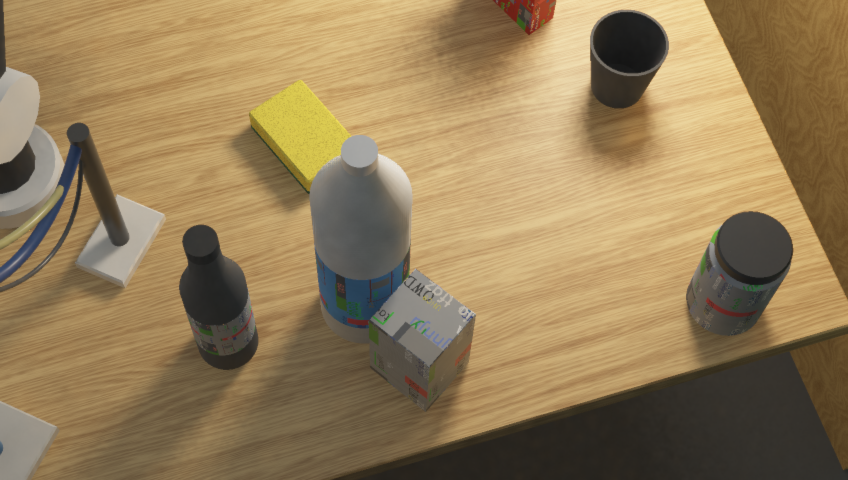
<question>Need depth of the box at pixel <420, 339> from the camera. In meters, please. Answer in JSON.</question>
<answer>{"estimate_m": 1.24}</answer>
<question>how far apart the sponge at pixel <299, 131> and the bottle at pixel <360, 235>
In meters, please. Answer in JSON.</question>
<answer>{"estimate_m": 0.31}</answer>
<question>need distance the point at <656, 323> to the box at pixel <420, 339>
In meters, please. Answer in JSON.</question>
<answer>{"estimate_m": 0.28}</answer>
<question>Please report the distance between the lens and the point at <758, 244>. In meters, please. Answer in JSON.</question>
<answer>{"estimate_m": 1.28}</answer>
<question>I'm wondering how far the point at <566, 346> is from the cup at pixel <625, 53>. In meters, please. Answer in JSON.</question>
<answer>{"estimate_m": 0.34}</answer>
<question>How far away from the viewer does the sponge at pixel <299, 131> sit? In meters, please. Answer in JSON.</question>
<answer>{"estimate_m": 1.44}</answer>
